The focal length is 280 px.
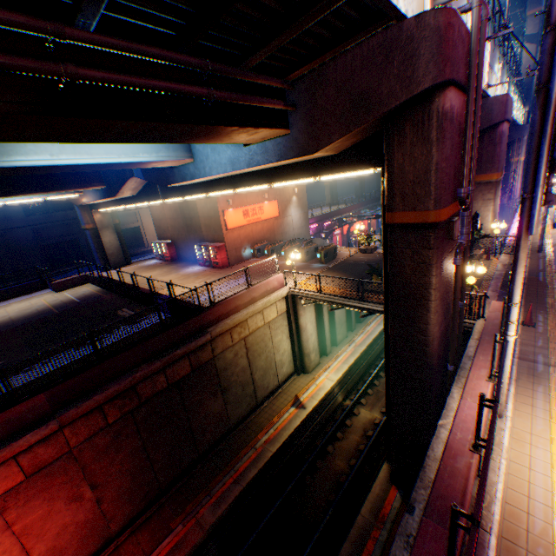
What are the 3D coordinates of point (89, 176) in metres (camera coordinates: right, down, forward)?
(-12.70, -6.83, 18.77)

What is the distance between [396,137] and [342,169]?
2.36 meters

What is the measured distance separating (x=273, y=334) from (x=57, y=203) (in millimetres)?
34958

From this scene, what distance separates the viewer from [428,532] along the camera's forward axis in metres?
4.24

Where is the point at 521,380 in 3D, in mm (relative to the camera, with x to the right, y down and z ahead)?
(7054, 2980, 8047)

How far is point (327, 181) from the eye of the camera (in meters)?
59.3

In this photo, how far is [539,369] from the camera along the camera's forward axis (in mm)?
8352

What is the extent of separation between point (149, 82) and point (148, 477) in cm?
1413

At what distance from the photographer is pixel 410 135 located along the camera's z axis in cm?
708

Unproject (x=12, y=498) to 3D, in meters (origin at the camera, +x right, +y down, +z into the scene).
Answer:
(-8.09, 6.72, 8.48)

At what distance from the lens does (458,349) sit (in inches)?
417

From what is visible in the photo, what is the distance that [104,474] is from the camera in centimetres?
1044

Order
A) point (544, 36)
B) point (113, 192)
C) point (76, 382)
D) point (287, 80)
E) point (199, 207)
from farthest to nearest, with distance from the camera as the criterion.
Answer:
point (199, 207) → point (113, 192) → point (76, 382) → point (287, 80) → point (544, 36)

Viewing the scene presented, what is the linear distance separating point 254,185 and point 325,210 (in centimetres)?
4442

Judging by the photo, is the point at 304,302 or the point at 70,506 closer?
the point at 70,506

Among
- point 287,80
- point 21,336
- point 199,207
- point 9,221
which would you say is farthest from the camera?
point 9,221

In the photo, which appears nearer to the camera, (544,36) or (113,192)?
(544,36)

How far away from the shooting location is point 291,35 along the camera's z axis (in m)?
5.84

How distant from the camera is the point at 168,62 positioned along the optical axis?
546cm

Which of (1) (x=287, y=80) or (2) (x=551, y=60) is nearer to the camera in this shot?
(2) (x=551, y=60)

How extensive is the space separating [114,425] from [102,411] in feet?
2.81

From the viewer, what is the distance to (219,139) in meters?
8.41

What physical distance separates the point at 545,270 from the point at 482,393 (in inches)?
583
